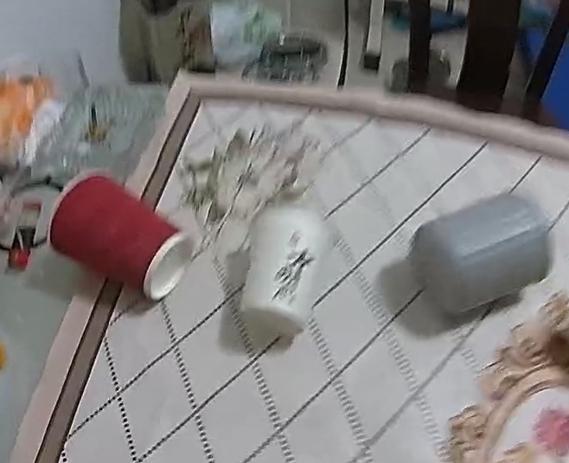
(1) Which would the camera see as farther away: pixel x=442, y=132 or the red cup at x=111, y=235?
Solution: pixel x=442, y=132
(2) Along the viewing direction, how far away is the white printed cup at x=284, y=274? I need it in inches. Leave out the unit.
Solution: 16.0
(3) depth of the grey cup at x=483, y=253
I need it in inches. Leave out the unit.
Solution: 15.8
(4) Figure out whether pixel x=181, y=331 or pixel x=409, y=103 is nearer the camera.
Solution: pixel x=181, y=331
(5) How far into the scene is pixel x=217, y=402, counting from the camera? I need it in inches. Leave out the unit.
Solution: 15.8
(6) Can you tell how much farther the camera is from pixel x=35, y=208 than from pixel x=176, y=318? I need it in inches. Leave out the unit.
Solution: 3.3
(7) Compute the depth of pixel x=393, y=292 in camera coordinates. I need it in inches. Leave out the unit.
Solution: 18.2
